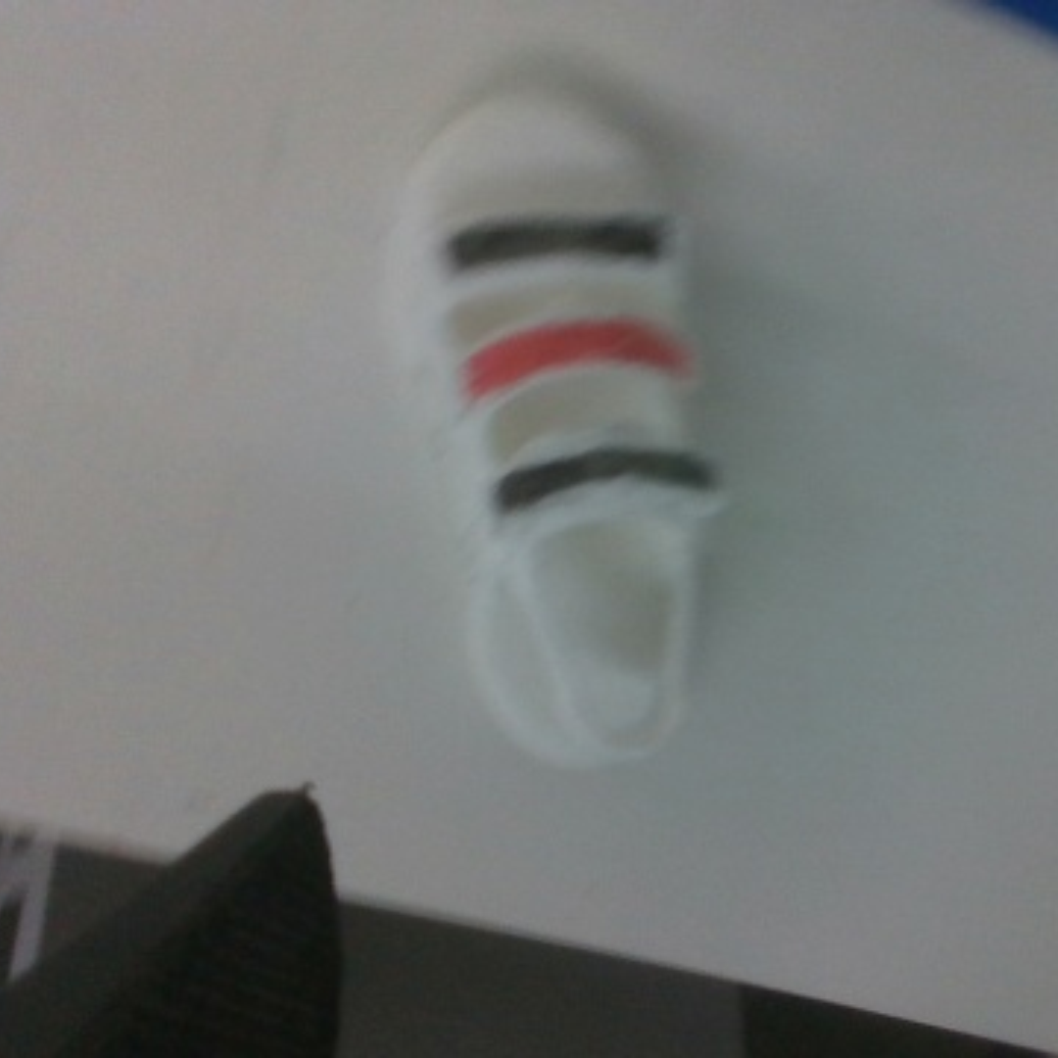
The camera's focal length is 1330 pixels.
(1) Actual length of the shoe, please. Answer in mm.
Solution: 130
